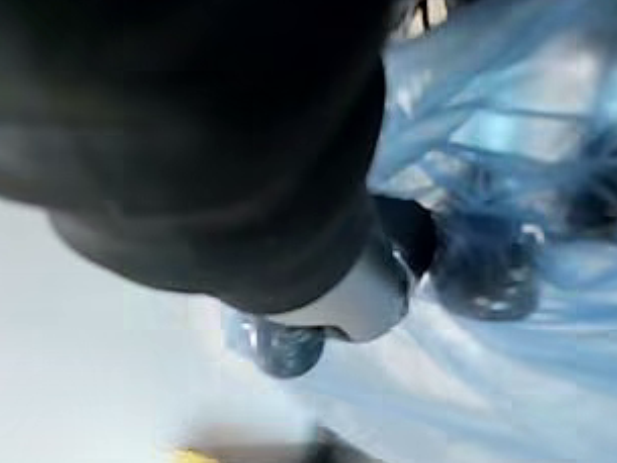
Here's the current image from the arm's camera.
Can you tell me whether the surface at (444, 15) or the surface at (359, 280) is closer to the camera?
The surface at (359, 280).

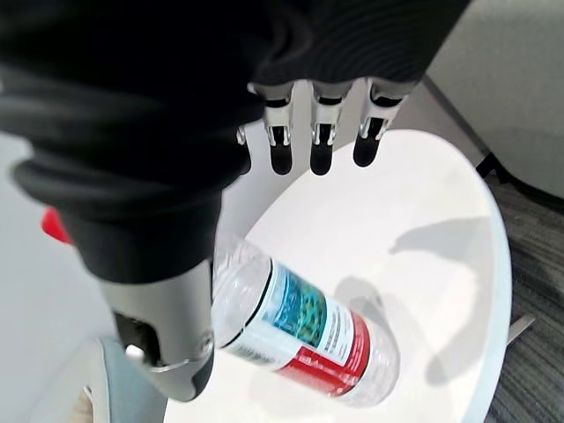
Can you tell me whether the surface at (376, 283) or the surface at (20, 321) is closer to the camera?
The surface at (376, 283).

